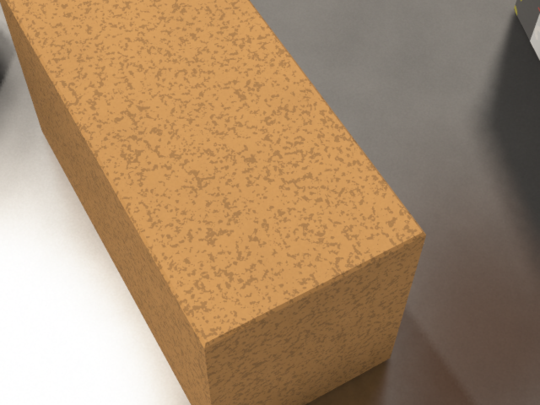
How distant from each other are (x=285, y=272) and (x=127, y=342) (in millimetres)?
99

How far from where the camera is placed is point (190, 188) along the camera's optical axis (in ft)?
0.835

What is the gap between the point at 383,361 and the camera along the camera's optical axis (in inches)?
12.46

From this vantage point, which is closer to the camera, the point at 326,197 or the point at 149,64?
the point at 326,197

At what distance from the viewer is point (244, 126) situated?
0.266 m

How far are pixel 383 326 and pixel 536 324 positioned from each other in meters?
0.067

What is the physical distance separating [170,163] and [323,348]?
2.74 inches

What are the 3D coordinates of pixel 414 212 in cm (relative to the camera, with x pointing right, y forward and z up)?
(5.3, 34.9, -0.4)

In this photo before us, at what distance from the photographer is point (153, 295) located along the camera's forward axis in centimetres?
27.6

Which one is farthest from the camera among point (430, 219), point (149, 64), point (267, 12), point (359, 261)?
point (267, 12)

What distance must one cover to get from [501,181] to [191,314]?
0.164 meters

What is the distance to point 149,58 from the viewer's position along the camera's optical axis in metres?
0.278

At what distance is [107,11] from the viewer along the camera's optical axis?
28.8 centimetres

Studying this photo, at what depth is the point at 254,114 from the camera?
0.268 meters

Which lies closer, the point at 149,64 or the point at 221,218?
the point at 221,218

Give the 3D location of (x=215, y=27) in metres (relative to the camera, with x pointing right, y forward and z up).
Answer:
(-0.016, 0.285, 0.052)

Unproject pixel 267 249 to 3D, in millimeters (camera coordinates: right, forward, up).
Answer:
(-1, 245, -12)

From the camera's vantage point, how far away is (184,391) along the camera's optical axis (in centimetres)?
31.0

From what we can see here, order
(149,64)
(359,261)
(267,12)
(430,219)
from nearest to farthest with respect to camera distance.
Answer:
(359,261)
(149,64)
(430,219)
(267,12)

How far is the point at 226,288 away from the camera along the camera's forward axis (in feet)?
0.784

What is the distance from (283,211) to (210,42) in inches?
2.44

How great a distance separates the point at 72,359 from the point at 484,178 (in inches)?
6.42
